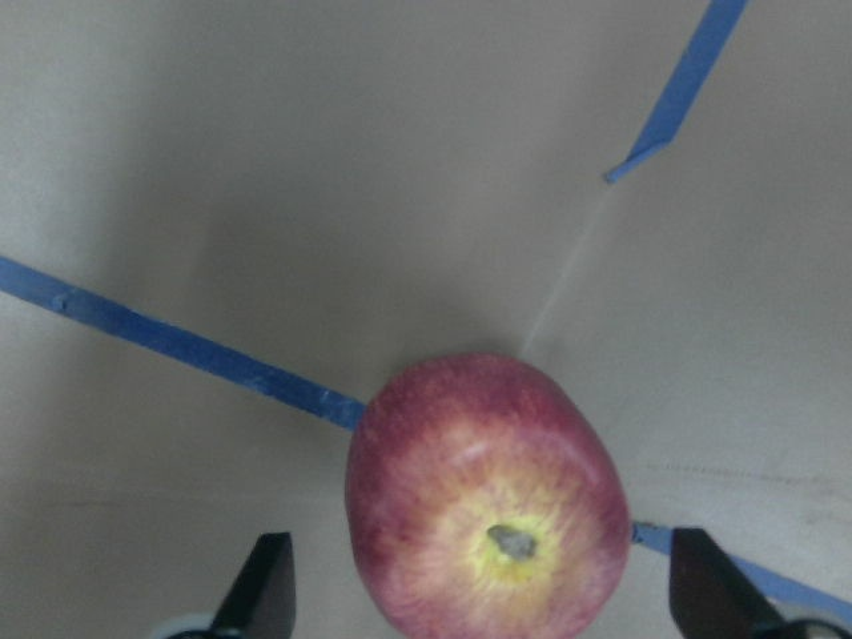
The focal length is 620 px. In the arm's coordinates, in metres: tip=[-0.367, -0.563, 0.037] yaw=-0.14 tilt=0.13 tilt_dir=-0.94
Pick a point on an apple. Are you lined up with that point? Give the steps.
Apple: at (486, 505)
Where the gripper would land: (477, 543)
Offset right in the image ≈ -0.001 m
Offset up in the image ≈ 0.020 m
Image right, in the arm's axes = (cos(yaw), sin(yaw)) = (cos(-0.14), sin(-0.14)) = (0.990, -0.140)
Image up, in the arm's axes = (-sin(yaw), cos(yaw)) = (0.140, 0.990)
Move = offset right × image right + offset up × image up = -0.001 × (0.990, -0.140) + 0.020 × (0.140, 0.990) = (0.002, 0.020) m
Goal = tip + move = (-0.367, -0.563) + (0.002, 0.020) = (-0.365, -0.543) m
Length of the move = √(0.002² + 0.020²) = 0.02010 m
Lined up (within 0.02 m)? 0.02010 ≥ 0.02, so no
